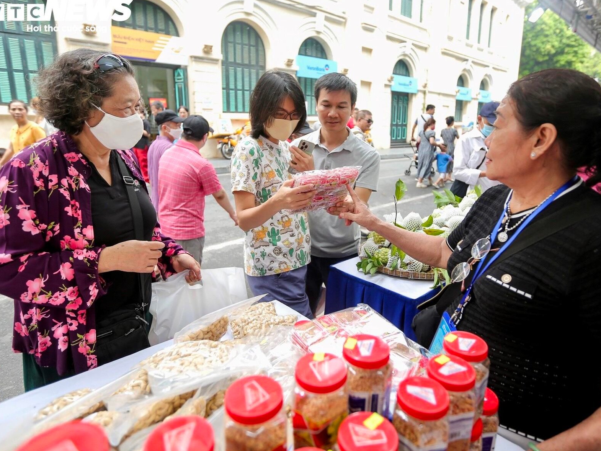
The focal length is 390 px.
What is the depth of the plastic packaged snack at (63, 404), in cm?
100.5
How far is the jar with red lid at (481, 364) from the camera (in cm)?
91.2
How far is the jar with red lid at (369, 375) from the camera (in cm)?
81.2
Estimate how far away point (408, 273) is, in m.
2.582
